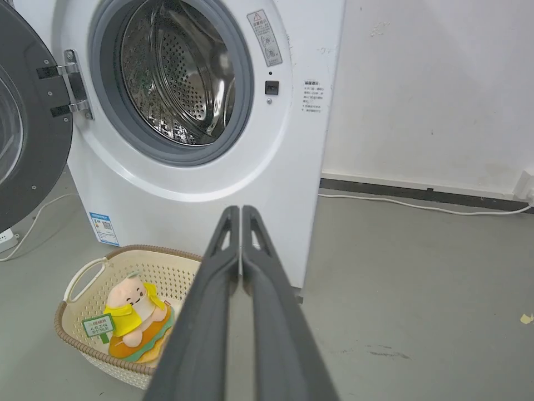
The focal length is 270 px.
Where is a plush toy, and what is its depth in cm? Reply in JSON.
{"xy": [142, 315], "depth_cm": 51.6}
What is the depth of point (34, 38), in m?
0.472
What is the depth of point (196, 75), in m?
0.849
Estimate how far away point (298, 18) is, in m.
0.376
